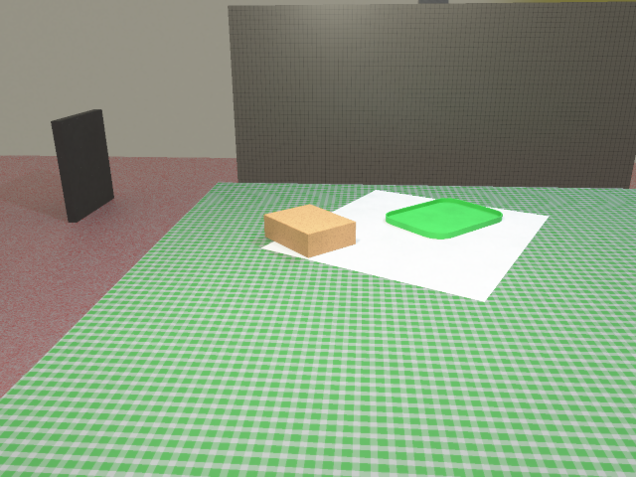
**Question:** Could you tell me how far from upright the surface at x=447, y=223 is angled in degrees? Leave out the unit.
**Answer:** 90

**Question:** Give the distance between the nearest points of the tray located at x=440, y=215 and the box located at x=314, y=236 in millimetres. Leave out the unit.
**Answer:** 117

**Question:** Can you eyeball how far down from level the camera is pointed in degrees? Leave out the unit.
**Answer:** 20

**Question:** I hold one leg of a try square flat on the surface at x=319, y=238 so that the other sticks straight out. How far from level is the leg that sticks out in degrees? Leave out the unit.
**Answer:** 0

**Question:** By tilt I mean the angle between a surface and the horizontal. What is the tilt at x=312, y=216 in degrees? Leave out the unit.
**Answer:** 0

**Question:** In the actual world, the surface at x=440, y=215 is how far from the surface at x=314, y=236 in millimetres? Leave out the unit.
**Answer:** 313

